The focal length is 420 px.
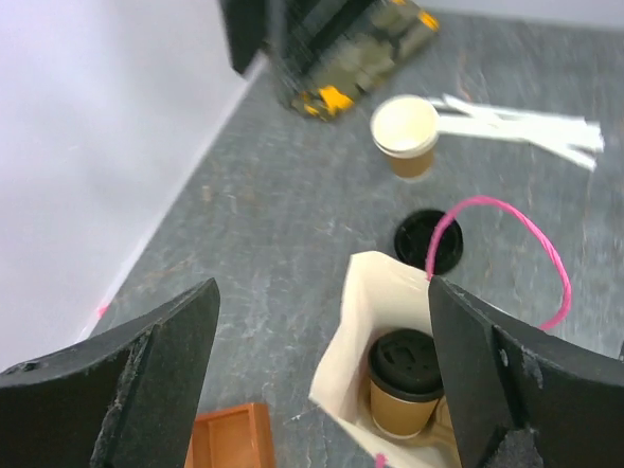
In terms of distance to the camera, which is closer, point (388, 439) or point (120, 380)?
point (120, 380)

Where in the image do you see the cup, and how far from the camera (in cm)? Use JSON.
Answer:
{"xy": [406, 383], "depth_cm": 39.5}

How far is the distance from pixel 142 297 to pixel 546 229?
0.627 meters

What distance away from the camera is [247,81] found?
0.832 meters

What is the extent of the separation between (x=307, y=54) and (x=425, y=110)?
1.200 feet

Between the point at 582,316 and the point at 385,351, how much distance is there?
0.862 feet

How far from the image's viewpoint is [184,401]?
0.114m

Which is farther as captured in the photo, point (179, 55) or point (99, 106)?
point (179, 55)

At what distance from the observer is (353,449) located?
1.666 ft

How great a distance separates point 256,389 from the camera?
0.576m

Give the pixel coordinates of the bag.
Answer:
(366, 320)

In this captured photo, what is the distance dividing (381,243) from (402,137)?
155 mm

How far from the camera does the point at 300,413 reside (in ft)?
1.789

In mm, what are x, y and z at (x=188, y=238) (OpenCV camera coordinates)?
(-212, 8, 720)

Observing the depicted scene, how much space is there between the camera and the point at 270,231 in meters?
0.675

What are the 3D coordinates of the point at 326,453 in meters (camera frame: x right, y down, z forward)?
(0.019, 0.276, 0.516)

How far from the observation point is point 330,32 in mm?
224

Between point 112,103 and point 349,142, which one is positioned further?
point 349,142

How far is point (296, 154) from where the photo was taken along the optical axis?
724 millimetres
